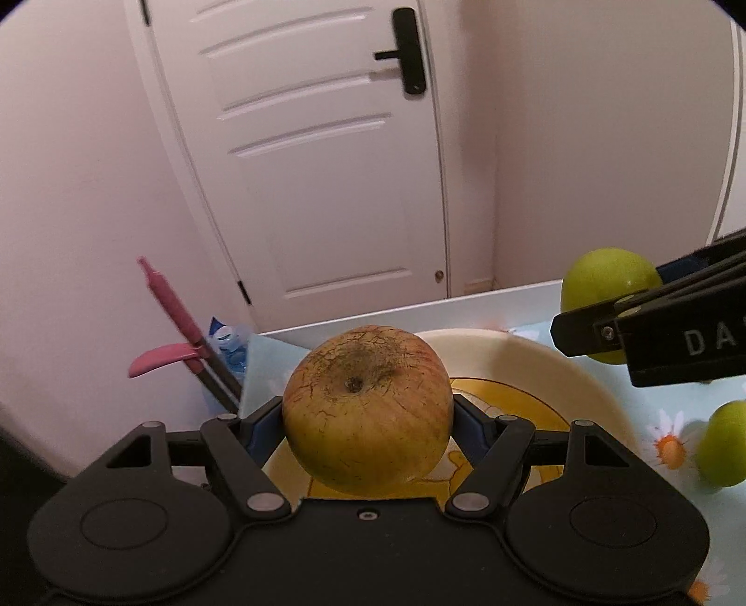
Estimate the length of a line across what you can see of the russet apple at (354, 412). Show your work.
Actual size ~ 6.4 cm
Endpoints: (282, 412), (453, 412)
Apparent size = 453 - 282 = 171 px
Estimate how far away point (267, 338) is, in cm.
22.4
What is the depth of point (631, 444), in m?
0.136
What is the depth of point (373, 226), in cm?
113.3
